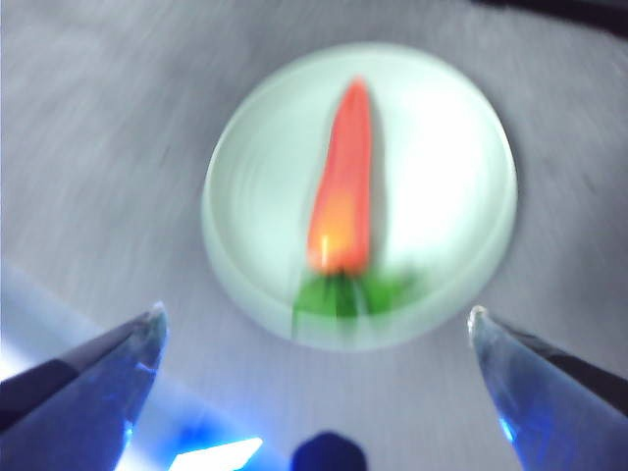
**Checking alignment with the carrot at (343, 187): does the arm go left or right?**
right

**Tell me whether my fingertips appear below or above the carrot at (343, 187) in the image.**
below

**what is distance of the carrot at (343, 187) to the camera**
10.8 inches

